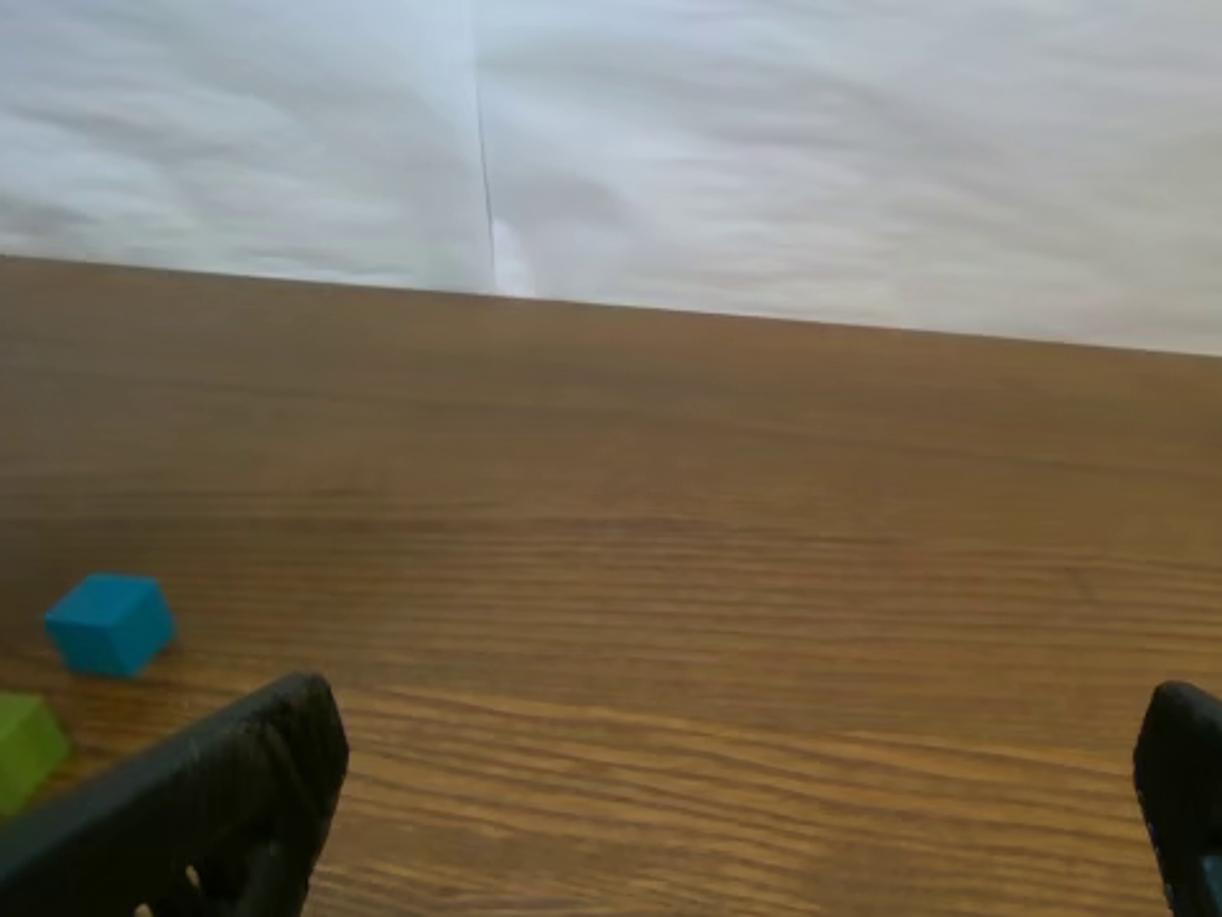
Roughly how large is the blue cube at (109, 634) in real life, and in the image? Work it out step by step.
True size ≈ 3.9 cm
Opposite edges: (109, 574), (109, 676)
Size in the image = 676 - 574 = 102 px
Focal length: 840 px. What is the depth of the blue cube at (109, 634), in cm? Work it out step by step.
Depth = focal length × true size / size in the image = 840 × 3.9 / 102 = 32.1 cm
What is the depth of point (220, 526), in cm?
39.3
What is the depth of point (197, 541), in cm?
38.4
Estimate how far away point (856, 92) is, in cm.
54.6
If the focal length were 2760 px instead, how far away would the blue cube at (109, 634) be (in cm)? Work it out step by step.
Depth = focal length × true size / size in the image = 2760 × 3.9 / 102 = 105.5 cm
